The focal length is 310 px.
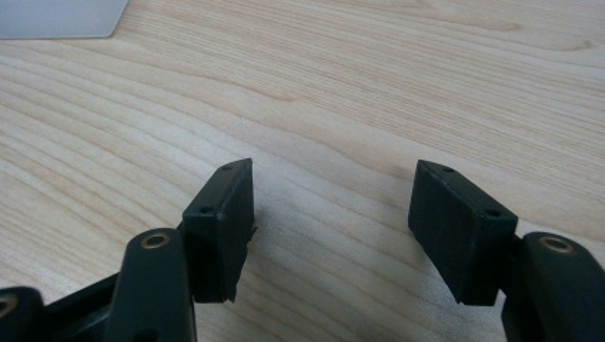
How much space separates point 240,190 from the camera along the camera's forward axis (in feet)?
0.264

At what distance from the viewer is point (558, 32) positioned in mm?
159

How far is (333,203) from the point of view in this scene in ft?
0.366

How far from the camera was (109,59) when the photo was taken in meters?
0.149

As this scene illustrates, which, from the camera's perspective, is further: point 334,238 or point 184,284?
point 334,238

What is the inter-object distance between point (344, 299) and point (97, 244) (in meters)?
0.084

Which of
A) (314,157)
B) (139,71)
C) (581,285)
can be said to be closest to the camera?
(581,285)

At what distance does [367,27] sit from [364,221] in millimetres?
107

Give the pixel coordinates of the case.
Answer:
[62, 17]

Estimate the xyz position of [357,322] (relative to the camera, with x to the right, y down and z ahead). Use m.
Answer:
(0.017, 0.045, 0.092)

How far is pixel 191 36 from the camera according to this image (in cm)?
15.7

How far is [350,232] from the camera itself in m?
0.106

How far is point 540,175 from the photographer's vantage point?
11.7cm

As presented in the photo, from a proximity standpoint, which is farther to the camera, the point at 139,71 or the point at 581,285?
the point at 139,71

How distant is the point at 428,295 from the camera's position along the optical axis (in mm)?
96

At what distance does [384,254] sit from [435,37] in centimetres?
11.7

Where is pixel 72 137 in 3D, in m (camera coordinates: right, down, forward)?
(-0.094, -0.014, 0.126)

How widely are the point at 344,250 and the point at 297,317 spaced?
26mm
